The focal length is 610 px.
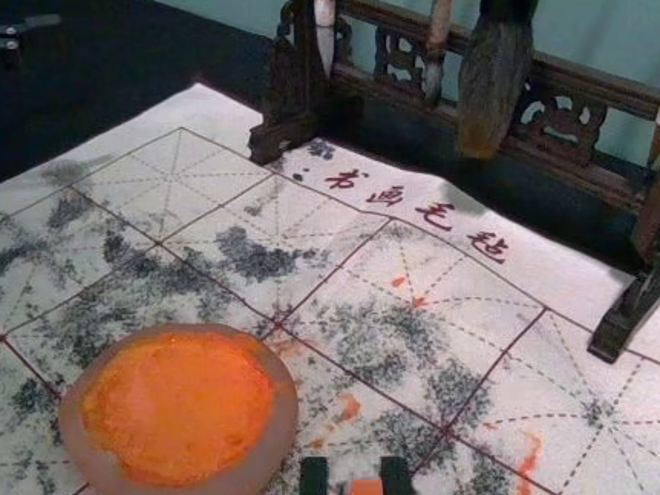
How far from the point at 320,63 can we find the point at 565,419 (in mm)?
260

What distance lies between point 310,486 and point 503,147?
0.764 feet

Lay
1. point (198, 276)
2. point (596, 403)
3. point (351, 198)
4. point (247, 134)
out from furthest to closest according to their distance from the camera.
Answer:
point (247, 134), point (351, 198), point (198, 276), point (596, 403)

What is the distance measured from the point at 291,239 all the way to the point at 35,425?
0.546ft

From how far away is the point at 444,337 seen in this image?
0.942 ft

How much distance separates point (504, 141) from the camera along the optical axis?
0.323m

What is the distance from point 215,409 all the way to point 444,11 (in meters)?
0.220

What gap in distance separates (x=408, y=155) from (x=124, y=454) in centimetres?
27.0

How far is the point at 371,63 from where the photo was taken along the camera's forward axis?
495 mm

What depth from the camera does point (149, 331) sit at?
0.931 ft

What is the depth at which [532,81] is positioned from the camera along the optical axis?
29.8 centimetres

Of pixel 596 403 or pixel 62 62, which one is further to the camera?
pixel 62 62

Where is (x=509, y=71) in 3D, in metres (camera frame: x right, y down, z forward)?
(0.081, -0.080, 0.279)

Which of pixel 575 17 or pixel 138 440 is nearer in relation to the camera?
pixel 138 440

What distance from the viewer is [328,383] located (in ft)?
0.912

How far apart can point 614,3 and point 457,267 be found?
0.198 m

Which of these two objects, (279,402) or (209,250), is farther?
(209,250)

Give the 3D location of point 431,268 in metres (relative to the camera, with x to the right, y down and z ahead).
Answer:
(0.054, 0.012, 0.320)

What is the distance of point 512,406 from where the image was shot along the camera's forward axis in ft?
0.844

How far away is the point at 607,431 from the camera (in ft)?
0.821

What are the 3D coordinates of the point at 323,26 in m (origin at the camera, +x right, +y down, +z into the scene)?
(-0.004, -0.131, 0.368)

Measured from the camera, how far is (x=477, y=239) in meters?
0.344

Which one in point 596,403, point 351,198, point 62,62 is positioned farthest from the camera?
point 62,62
